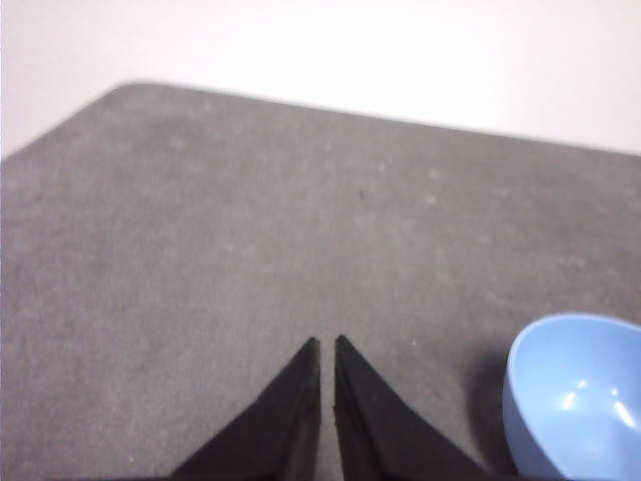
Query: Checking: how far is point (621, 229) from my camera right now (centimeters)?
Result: Its depth is about 49.3 centimeters.
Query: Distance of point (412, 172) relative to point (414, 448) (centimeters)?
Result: Around 49.4 centimeters, point to point.
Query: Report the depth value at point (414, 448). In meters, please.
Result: About 0.072 meters.
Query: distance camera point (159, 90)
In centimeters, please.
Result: I'd estimate 66.2 centimeters.
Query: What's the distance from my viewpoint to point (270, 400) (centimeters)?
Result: I'd say 8.8 centimeters.
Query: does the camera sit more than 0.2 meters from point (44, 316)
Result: Yes
